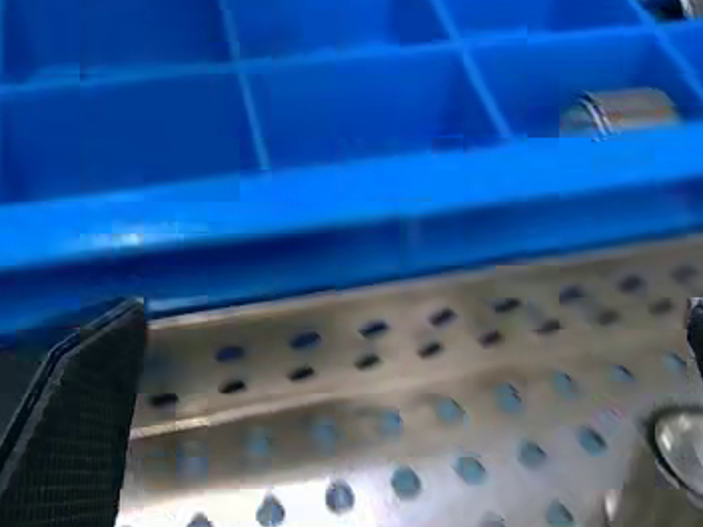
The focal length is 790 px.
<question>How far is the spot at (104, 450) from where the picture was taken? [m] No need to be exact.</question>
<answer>0.08 m.</answer>
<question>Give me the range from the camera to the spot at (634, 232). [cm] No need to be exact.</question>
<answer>17 cm.</answer>
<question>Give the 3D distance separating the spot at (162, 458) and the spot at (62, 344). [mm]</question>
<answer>90 mm.</answer>
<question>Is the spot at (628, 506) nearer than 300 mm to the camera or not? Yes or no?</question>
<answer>Yes.</answer>
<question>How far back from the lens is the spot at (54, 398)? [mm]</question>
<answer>72 mm.</answer>
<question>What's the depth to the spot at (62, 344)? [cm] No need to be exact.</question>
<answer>8 cm.</answer>
